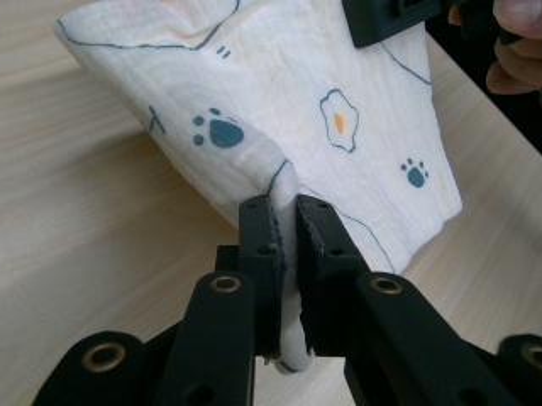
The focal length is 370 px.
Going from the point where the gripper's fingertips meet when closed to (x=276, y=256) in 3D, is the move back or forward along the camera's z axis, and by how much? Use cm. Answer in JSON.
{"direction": "back", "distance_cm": 3.3}

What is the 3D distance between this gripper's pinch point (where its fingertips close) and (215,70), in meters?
0.064

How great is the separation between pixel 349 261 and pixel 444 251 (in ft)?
0.642

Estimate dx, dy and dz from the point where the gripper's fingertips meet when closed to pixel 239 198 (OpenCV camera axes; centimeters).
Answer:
(-1.3, -0.9, 0.2)

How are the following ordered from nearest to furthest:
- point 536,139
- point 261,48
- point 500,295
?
point 261,48, point 500,295, point 536,139

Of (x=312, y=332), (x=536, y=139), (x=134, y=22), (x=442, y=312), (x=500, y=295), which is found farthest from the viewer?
(x=536, y=139)

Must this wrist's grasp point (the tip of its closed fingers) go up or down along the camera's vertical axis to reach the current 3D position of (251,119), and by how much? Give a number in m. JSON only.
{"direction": "up", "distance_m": 0.039}

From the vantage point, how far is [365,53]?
17.7cm

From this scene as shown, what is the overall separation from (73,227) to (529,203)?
1.107 feet

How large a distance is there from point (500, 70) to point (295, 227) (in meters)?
0.190

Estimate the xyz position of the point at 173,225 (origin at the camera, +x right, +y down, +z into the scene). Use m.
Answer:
(-0.047, 0.011, 0.174)

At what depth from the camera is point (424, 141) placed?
0.195 meters

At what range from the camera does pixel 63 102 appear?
17.6 centimetres

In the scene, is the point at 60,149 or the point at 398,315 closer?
the point at 398,315

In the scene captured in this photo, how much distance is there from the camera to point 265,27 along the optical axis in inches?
5.87

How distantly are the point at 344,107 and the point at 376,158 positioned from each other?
0.097 feet

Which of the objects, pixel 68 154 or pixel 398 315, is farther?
pixel 68 154

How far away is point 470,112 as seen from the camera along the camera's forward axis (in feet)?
1.106

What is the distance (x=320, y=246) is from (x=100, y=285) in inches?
4.31

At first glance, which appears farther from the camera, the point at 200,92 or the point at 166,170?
the point at 166,170

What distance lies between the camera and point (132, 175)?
175 millimetres

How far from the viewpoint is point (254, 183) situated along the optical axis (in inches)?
4.38

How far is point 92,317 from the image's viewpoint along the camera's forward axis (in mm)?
144

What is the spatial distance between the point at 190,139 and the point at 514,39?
0.187 meters

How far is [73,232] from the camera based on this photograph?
0.503 feet

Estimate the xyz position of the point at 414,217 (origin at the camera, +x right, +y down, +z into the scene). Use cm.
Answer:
(7.2, 0.7, 18.9)

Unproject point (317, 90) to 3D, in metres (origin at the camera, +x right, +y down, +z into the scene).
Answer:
(0.020, -0.050, 0.165)
